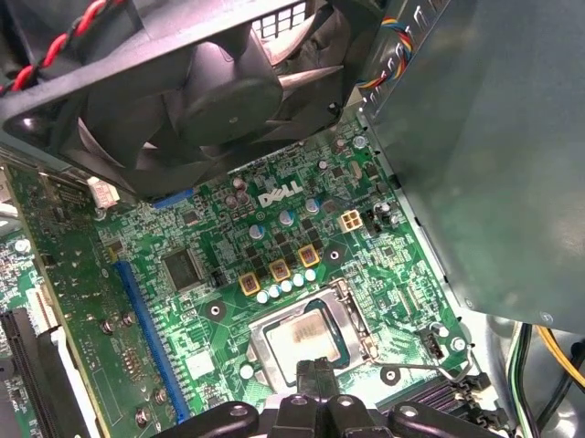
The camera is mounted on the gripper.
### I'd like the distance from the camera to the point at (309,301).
about 20.1cm

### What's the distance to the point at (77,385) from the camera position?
about 13.0cm

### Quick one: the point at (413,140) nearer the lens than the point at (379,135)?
yes

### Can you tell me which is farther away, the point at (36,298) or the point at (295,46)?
the point at (36,298)

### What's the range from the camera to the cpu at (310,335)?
about 19.8cm

